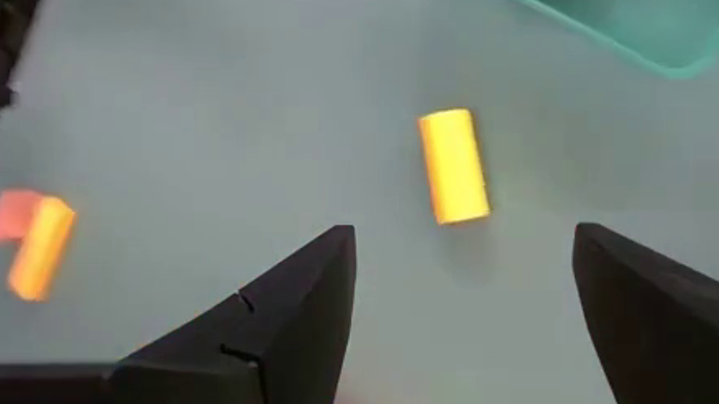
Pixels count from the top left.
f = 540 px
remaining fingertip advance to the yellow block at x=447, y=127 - 18.8 centimetres
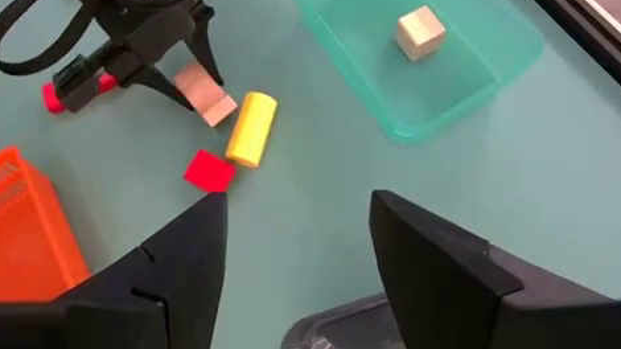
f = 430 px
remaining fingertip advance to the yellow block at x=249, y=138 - 24.8 centimetres
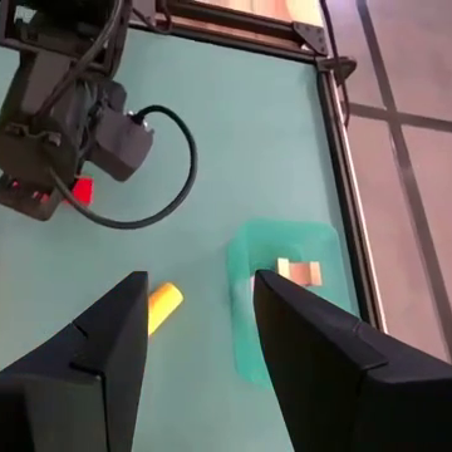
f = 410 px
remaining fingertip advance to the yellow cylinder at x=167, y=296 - 30.1 centimetres
